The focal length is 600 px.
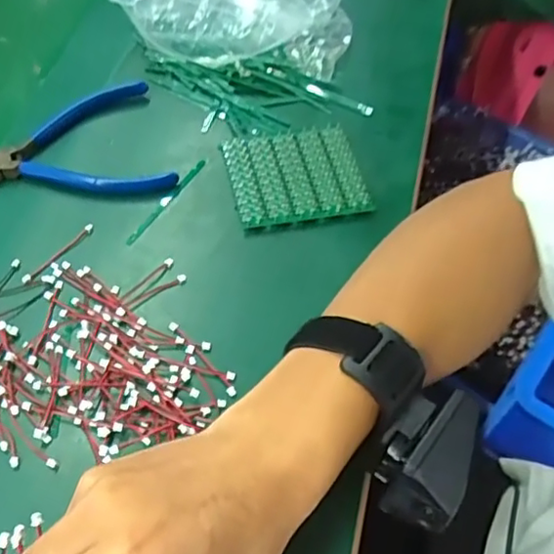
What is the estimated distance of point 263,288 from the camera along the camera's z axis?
0.377 meters

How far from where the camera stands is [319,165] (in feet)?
1.426

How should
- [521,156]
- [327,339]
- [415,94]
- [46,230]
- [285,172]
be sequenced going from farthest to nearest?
1. [521,156]
2. [415,94]
3. [285,172]
4. [46,230]
5. [327,339]

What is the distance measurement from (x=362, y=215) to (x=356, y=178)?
29 mm

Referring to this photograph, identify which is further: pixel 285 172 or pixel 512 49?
pixel 512 49

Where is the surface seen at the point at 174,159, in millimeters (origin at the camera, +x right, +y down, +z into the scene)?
(-76, -86, 442)

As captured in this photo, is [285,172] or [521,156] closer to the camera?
[285,172]

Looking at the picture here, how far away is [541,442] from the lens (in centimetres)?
64.5

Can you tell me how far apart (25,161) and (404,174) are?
26.7 centimetres

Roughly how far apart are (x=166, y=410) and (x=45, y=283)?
0.386 ft

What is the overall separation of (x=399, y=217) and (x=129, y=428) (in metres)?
0.223

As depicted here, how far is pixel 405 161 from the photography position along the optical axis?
454mm

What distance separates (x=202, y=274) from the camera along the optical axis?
380mm

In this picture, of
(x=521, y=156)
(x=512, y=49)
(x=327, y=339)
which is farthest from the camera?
(x=512, y=49)

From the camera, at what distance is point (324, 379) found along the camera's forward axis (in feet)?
0.883

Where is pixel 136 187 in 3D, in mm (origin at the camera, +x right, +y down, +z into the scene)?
(-97, -61, 409)

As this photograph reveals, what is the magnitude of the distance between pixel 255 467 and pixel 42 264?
0.696 feet

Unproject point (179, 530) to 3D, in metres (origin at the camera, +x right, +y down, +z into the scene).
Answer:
(-0.033, 0.087, 0.201)

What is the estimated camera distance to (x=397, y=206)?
16.38 inches

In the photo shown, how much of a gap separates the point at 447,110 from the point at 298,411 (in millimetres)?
910

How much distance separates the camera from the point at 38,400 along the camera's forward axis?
318mm

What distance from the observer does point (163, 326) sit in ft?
1.166
